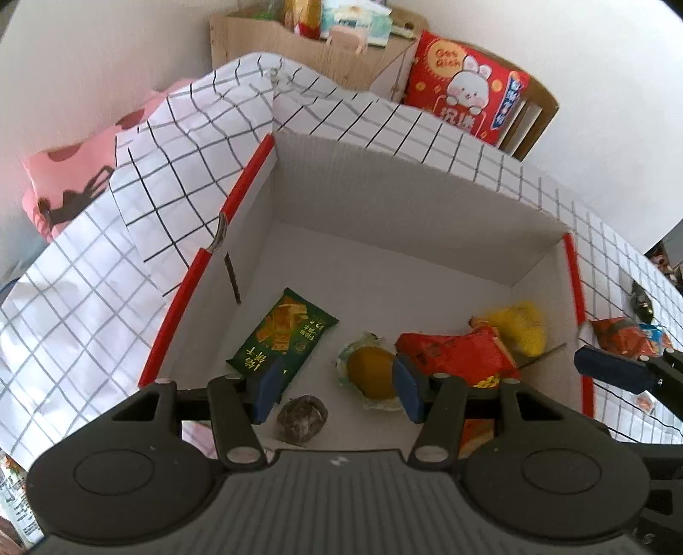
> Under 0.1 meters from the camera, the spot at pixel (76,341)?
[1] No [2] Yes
[1]
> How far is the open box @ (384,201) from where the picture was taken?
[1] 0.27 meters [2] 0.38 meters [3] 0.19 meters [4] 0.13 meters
[1]
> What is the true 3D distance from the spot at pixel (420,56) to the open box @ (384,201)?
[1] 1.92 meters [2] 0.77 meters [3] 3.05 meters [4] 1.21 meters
[2]
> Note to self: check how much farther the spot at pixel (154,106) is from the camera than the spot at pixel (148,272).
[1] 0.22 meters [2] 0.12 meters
[2]
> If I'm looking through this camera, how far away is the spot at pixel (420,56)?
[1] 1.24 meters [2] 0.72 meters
[2]
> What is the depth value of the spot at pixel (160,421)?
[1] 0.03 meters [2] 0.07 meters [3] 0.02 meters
[2]
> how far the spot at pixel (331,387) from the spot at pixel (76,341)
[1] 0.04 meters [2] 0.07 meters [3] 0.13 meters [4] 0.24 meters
[4]
